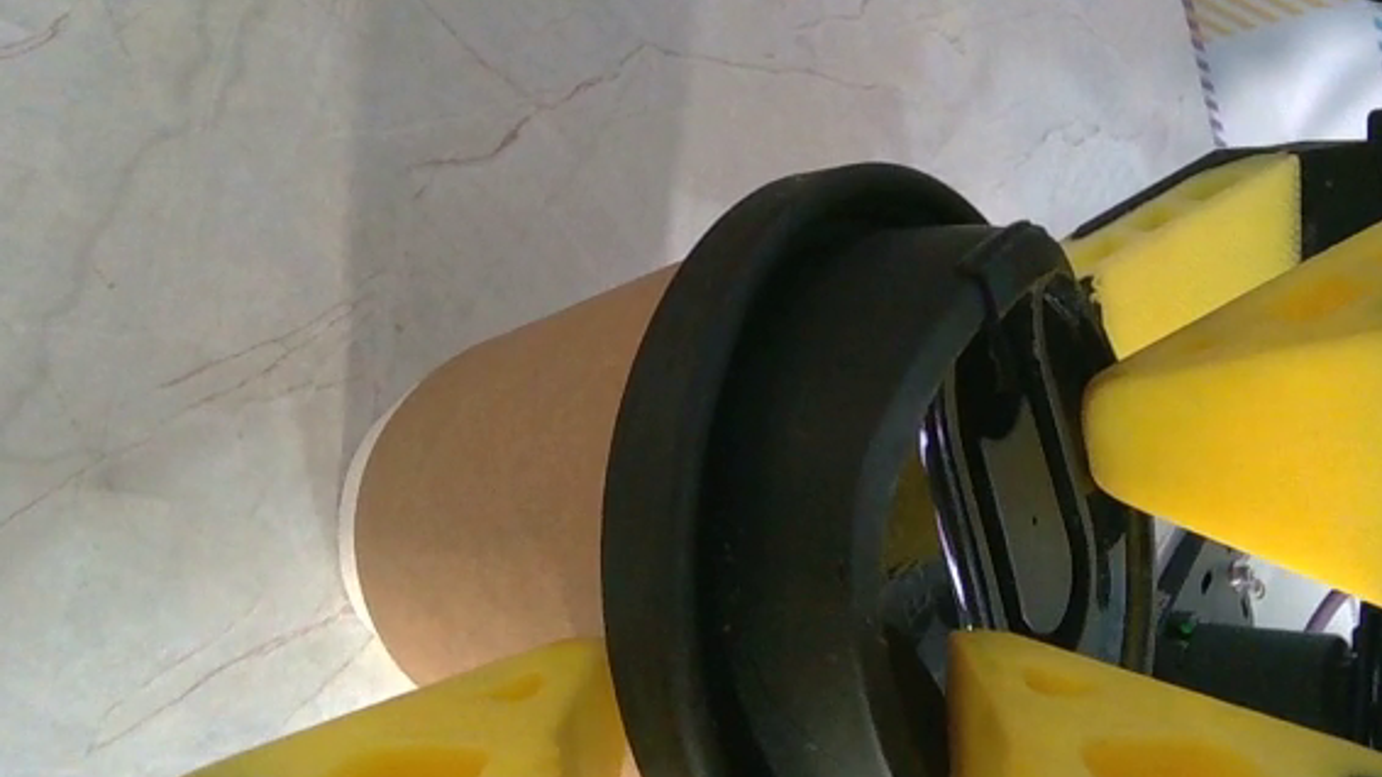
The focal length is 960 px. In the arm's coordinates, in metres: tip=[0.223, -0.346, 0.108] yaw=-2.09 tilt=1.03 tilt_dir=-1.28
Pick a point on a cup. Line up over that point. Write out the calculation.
Cup: at (492, 489)
Where the gripper would land: (775, 686)
Error right in the image ≈ -0.006 m
Error up in the image ≈ 0.021 m
Image right, in the arm's axes = (cos(yaw), sin(yaw)) = (cos(-2.09), sin(-2.09)) = (-0.496, -0.868)
Image up, in the arm's axes = (-sin(yaw), cos(yaw)) = (0.868, -0.496)
Move = error right × image right + error up × image up = -0.006 × (-0.496, -0.868) + 0.021 × (0.868, -0.496) = (0.021, -0.005) m
Target = tip + move = (0.223, -0.346) + (0.021, -0.005) = (0.244, -0.351) m
Length of the move = √(0.021² + (-0.005)²) = 0.022 m
Lined up before the move (within 0.02 m)? 0.022 ≥ 0.02, so no
